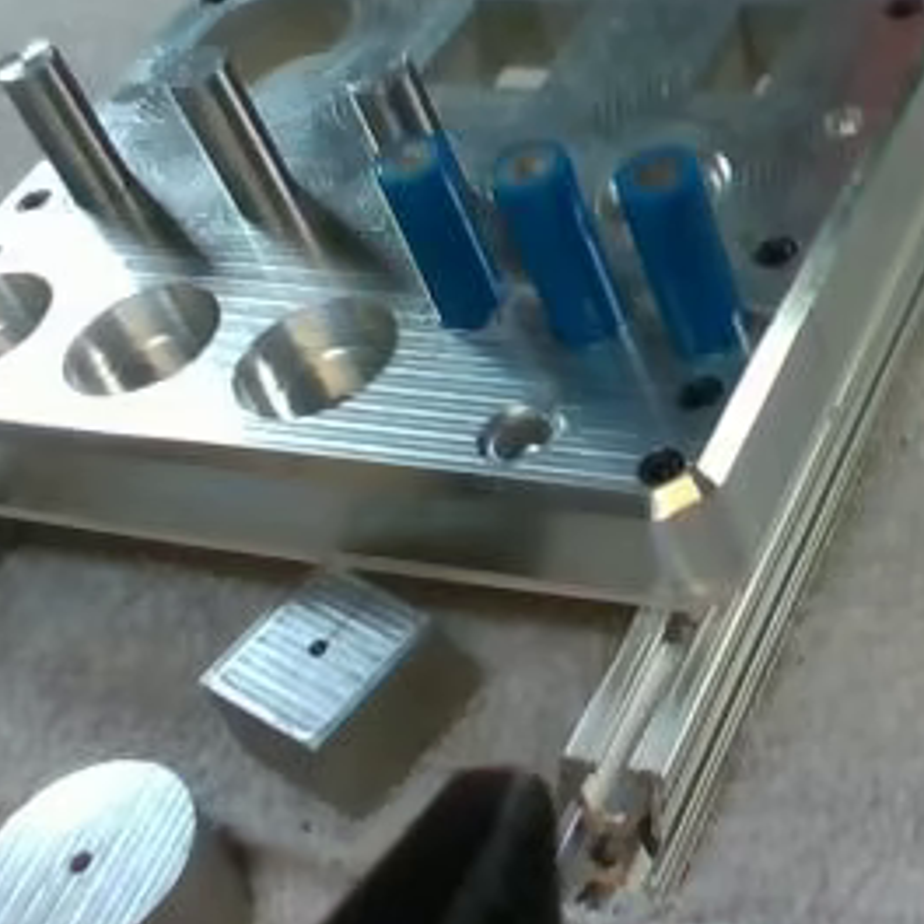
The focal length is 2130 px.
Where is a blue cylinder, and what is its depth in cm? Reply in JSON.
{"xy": [537, 190], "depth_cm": 45.5}
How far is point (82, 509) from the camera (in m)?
0.524
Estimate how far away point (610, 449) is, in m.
0.452
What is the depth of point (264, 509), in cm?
49.6
